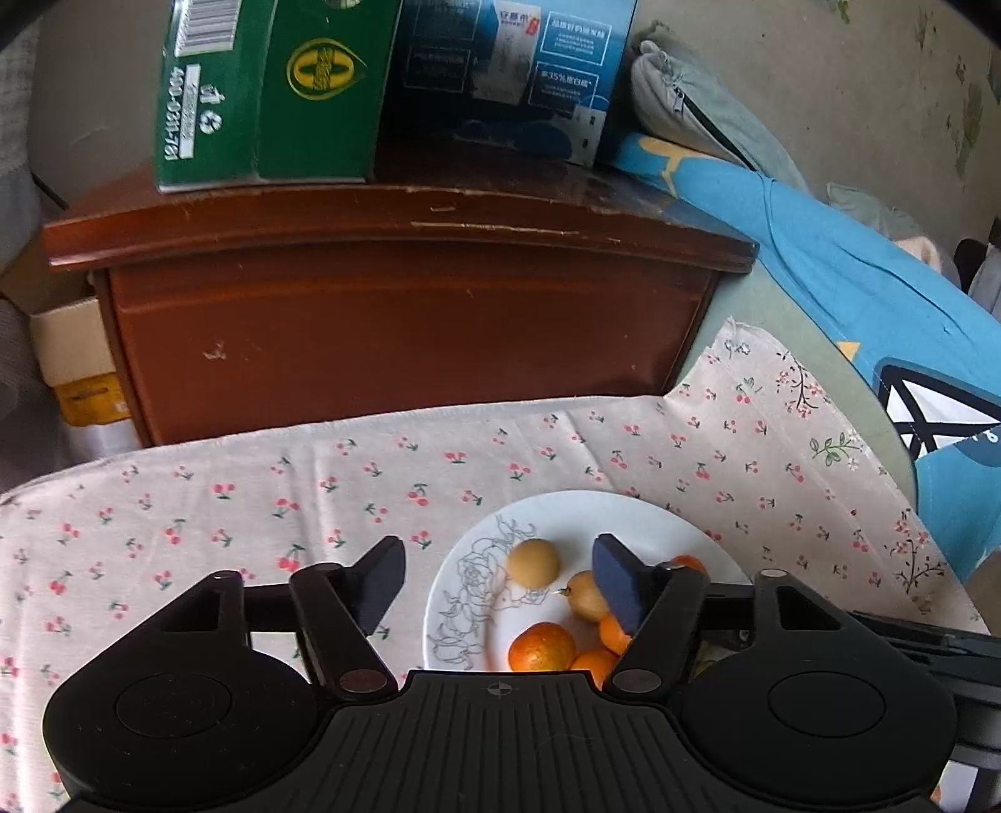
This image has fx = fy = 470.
whats closer to the camera the blue carton seen at (518, 68) or the orange seen at (540, 647)
orange
Give the depth of the brown fruit seen at (533, 562) relative to the camera. [inches] Leave out the unit.
9.3
How wide does the brown fruit seen at (533, 562) measure? [inches] Leave out the unit.
1.1
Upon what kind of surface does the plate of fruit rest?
The plate rests on a surface covered with a pale cloth printed with small red cherries.
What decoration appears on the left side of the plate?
Grey line-drawn flowers
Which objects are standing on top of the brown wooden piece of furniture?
A green box and a blue box
